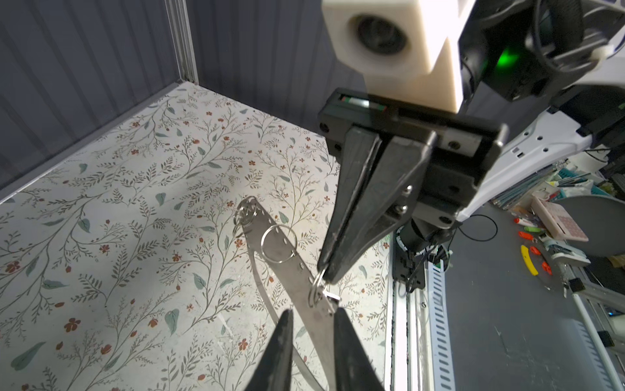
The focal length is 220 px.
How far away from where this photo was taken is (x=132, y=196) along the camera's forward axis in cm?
43.7

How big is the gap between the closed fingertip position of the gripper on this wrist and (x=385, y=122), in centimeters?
10.3

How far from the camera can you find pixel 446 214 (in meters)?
0.141

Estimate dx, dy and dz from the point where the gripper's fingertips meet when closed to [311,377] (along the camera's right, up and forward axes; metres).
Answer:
(-0.001, -0.212, 0.244)

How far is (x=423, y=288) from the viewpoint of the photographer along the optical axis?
46.8 cm

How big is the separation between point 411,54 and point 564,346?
735 millimetres

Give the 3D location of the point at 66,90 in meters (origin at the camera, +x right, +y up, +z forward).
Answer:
(-0.503, 0.200, 0.447)

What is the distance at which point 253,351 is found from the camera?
0.339m

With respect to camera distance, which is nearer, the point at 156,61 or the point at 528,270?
the point at 528,270

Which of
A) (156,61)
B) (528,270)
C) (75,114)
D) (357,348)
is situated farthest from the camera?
(156,61)

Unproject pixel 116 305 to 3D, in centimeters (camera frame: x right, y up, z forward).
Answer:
(-29.8, -15.5, 33.2)

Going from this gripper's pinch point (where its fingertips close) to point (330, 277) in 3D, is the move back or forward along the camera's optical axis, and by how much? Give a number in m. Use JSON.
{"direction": "forward", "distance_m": 0.022}

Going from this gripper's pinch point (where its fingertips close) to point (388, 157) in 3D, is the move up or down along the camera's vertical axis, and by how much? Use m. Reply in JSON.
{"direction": "up", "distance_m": 0.069}

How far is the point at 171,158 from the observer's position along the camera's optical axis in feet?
1.676

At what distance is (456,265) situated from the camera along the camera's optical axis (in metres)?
0.525

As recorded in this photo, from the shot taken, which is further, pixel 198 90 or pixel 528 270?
pixel 198 90

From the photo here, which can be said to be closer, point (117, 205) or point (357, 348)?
point (357, 348)

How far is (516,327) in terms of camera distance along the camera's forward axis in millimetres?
468

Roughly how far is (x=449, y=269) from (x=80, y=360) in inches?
26.37

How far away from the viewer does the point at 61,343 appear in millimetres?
294

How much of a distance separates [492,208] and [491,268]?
22.7cm

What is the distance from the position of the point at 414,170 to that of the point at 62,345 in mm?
473

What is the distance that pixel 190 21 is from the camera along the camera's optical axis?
63.1cm

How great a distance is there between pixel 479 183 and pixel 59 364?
0.497 meters

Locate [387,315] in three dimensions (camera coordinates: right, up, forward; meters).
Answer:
(0.144, -0.215, 0.420)

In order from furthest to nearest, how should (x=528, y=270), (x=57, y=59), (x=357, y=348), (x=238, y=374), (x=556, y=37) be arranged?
(x=528, y=270) → (x=57, y=59) → (x=238, y=374) → (x=556, y=37) → (x=357, y=348)

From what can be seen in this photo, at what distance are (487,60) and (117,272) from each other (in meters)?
0.536
